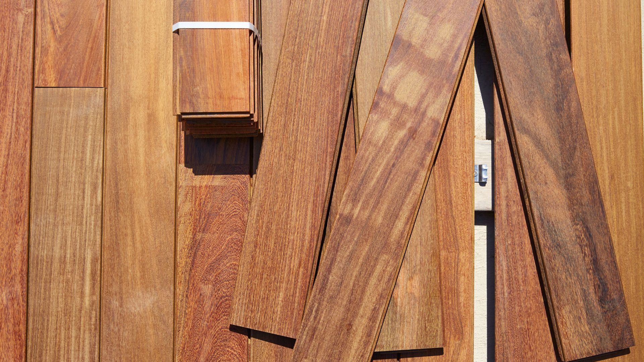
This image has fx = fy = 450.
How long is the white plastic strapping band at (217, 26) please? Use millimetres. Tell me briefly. The overall length of the white plastic strapping band at (217, 26) works out to 105 mm.
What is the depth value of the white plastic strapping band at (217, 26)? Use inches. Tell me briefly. The white plastic strapping band at (217, 26) appears at a camera distance of 21.4 in.
